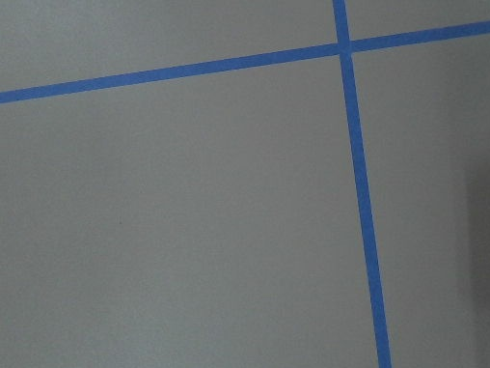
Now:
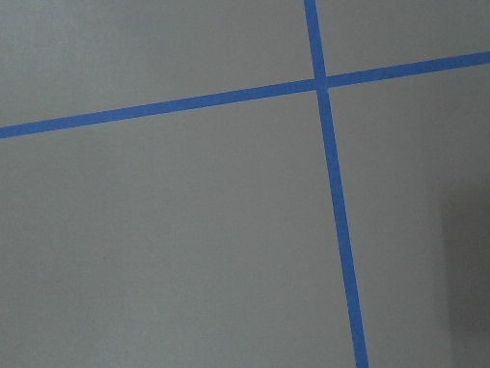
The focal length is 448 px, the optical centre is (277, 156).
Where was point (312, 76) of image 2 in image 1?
[335, 40]
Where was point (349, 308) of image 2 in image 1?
[369, 278]
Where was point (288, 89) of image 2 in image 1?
[310, 53]
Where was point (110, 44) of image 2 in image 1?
[127, 6]
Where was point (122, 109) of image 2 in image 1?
[139, 73]
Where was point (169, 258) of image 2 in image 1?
[185, 225]
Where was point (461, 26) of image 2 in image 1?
out of view
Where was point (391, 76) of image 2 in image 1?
[417, 41]
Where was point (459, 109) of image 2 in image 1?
[488, 76]
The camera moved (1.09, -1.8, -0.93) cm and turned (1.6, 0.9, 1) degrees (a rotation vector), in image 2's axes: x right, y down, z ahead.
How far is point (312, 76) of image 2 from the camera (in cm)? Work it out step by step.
In image 1: (335, 40)
Lens distortion: small
Without the rotation = (335, 40) rotated by (-1.6, -0.9, -1) degrees = (326, 53)
Shift in y = 53 - 76 = -23 px
Pixels from centre = 53 - 156 = -103 px
Depth = (focal length * move down - pixels from centre * move ahead) / shift = (448 * (-1.8) - (-103) * (-0.93)) / (-23) = (-806.4 - 95.79) / (-23) = -902.19 / (-23) = 39.2 cm
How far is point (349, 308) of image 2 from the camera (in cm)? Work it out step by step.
In image 1: (369, 278)
Lens distortion: small
Without the rotation = (369, 278) rotated by (-1.6, -0.9, -1) degrees = (365, 290)
Shift in y = 290 - 308 = -18 px
Pixels from centre = 290 - 156 = 134 px
Depth = (focal length * move down - pixels from centre * move ahead) / shift = (448 * (-1.8) - 134 * (-0.93)) / (-18) = (-806.4 - (-124.62)) / (-18) = -681.78 / (-18) = 37.9 cm
